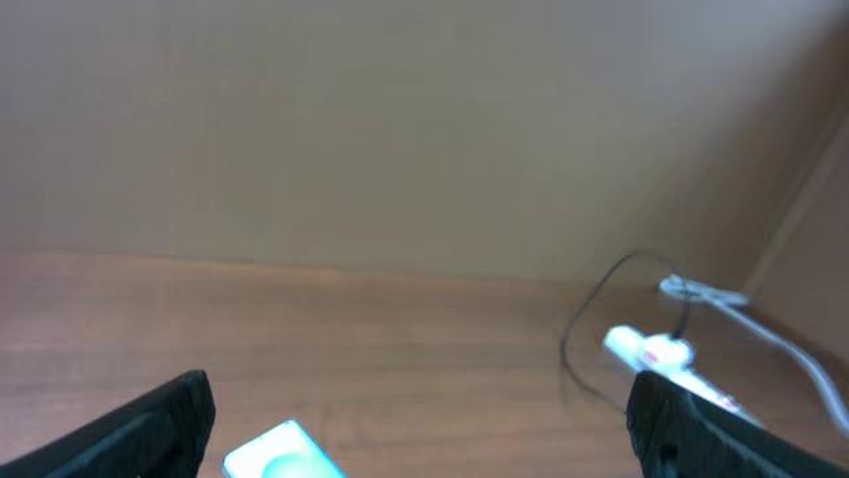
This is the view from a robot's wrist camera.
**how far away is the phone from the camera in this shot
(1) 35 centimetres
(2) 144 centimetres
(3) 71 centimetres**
(1) 35 centimetres

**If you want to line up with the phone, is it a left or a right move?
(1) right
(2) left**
(2) left

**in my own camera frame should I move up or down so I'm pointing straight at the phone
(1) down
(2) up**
(1) down

